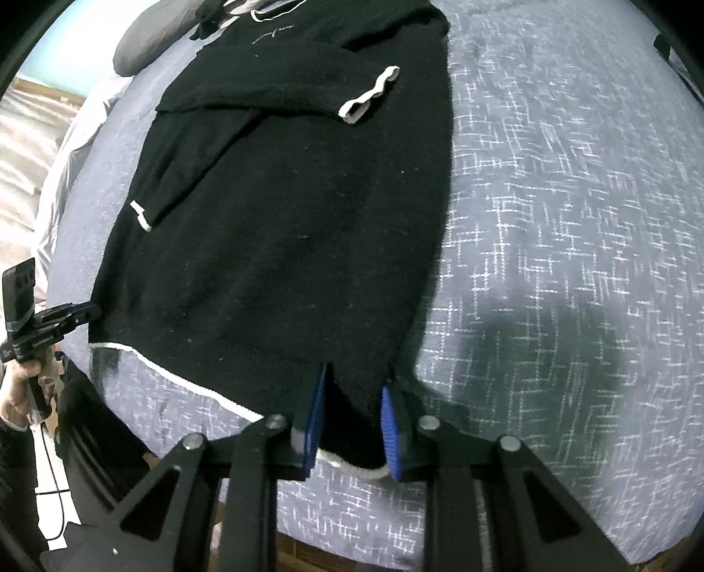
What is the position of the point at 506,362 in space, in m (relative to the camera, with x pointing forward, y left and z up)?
(0.107, -0.071, -0.027)

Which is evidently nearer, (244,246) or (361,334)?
(361,334)

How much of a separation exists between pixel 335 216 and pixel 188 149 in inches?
8.65

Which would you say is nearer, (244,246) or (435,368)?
(435,368)

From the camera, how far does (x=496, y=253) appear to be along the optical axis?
116 millimetres

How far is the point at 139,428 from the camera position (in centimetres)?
20.2

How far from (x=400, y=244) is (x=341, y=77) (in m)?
0.157

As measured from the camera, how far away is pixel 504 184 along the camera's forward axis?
0.387ft

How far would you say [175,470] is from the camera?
0.170ft

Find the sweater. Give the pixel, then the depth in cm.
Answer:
(286, 220), 15.7 cm

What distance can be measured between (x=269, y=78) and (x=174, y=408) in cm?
30.0

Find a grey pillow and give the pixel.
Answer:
[145, 45]

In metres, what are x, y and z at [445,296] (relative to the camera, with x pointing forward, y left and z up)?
(0.124, -0.045, 0.003)

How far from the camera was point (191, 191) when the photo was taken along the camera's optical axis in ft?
0.702

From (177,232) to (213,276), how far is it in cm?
8.3

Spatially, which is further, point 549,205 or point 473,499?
point 549,205

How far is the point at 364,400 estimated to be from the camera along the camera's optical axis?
116 mm

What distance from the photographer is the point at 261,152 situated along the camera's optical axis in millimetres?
183

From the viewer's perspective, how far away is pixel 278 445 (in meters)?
0.071
